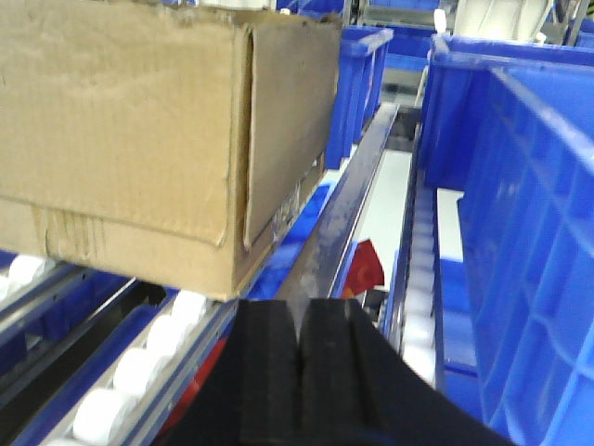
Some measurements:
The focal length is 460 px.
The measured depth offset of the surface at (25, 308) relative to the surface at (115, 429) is 0.085 m.
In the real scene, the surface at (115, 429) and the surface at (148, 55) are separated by 0.216 m, point to point.
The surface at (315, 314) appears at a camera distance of 0.106 m.
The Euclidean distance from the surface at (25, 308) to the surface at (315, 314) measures 0.313 m.
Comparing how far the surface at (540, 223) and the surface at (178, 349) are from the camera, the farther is the surface at (178, 349).
